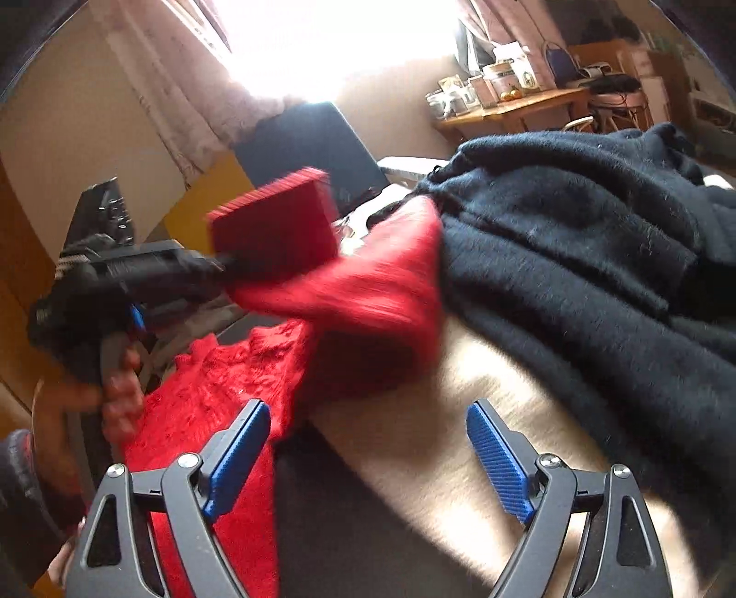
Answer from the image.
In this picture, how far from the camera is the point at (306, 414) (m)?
0.188 m.
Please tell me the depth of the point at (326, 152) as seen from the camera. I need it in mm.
797 mm.
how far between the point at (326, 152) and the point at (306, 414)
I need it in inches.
34.2 in.
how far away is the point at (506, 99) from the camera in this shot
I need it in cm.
69.9 cm.
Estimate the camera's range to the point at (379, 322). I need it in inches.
4.9 in.
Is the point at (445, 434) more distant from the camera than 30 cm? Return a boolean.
False
